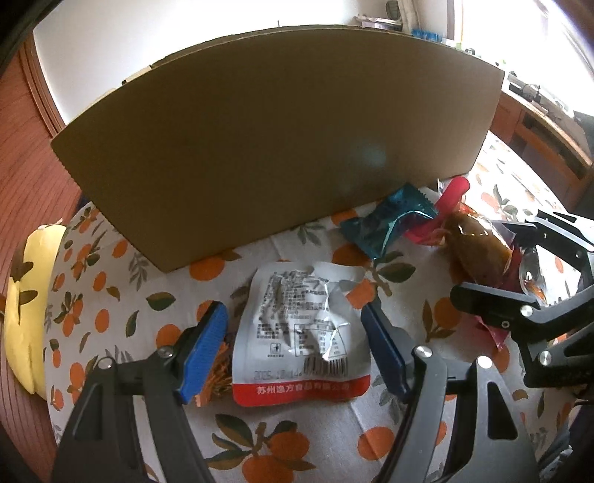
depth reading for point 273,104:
8.0 cm.
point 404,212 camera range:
13.3 cm.
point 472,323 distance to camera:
10.4 cm.
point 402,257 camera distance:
13.7 cm.
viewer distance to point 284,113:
8.5 cm.
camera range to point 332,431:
8.5 cm.
